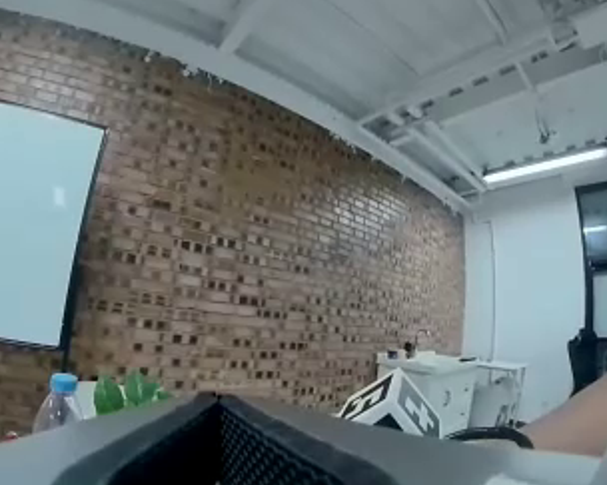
How far away from the viewer does the spot at pixel (458, 308) sit, in feet?
11.7 ft.
Along the viewing direction, how far away is the spot at pixel (172, 236), in feet?
4.7 ft.
In this image, which is closer: the spot at pixel (30, 176) or the spot at pixel (300, 124)?
The spot at pixel (30, 176).
Report the point-to-point distance between the spot at pixel (112, 252) and the spot at pixel (30, 176). In feet, please.
1.8 ft.
How far is the spot at pixel (82, 368) from me, looking through this camera, in feet?
3.5 ft.
Seen from the camera, which is farther off, the spot at pixel (112, 252) or the spot at pixel (144, 56)?
The spot at pixel (144, 56).
